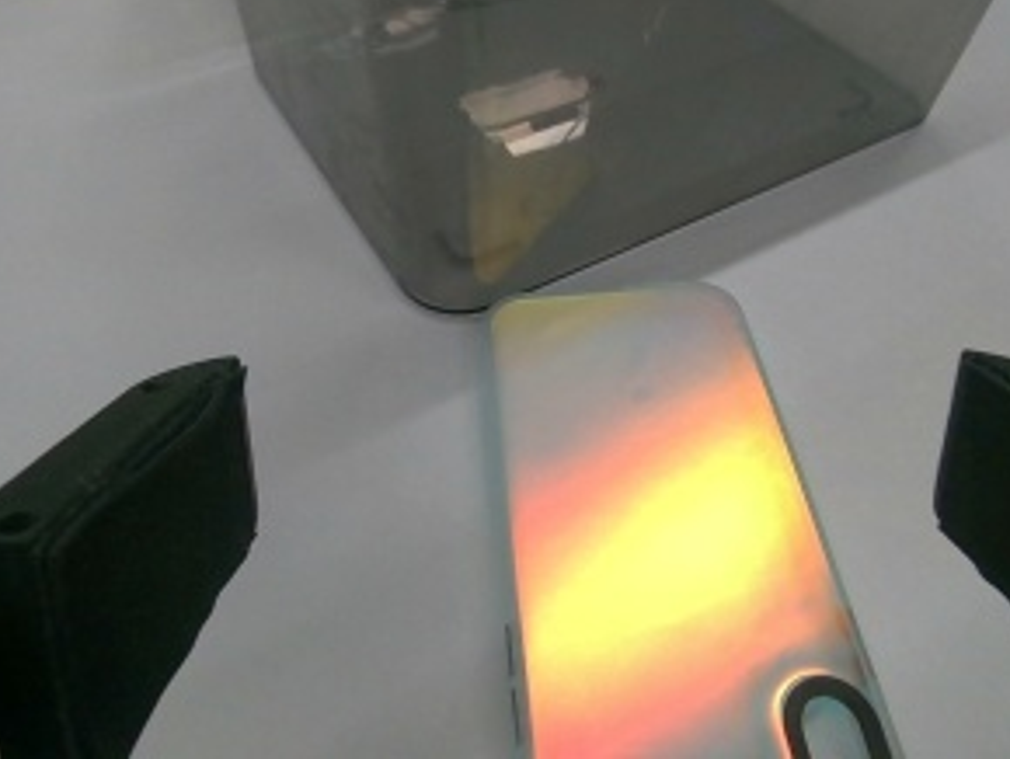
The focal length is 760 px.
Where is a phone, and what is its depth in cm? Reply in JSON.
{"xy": [687, 649], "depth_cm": 15.8}
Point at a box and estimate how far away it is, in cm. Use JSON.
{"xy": [548, 85], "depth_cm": 17.5}
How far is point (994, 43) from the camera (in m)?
0.333
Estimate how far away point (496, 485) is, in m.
0.190
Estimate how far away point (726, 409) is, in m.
0.197
